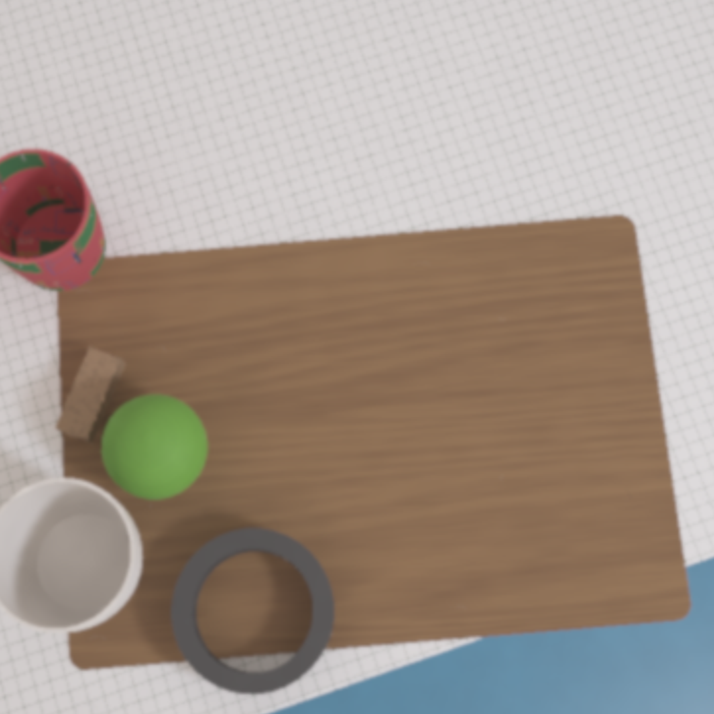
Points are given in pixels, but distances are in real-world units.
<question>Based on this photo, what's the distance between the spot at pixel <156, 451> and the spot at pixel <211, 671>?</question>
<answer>14.1 cm</answer>
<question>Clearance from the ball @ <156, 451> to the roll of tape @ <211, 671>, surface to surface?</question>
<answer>3.6 cm</answer>
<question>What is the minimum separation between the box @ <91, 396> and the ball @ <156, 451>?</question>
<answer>1.5 cm</answer>
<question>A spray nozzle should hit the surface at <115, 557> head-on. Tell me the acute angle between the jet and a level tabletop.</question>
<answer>90°</answer>
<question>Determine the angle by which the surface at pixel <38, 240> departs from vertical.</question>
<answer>90°</answer>
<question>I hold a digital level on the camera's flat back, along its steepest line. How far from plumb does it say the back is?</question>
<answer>77°</answer>
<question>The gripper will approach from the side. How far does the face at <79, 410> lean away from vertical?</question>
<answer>90°</answer>
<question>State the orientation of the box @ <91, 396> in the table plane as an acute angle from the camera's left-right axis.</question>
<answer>70°</answer>
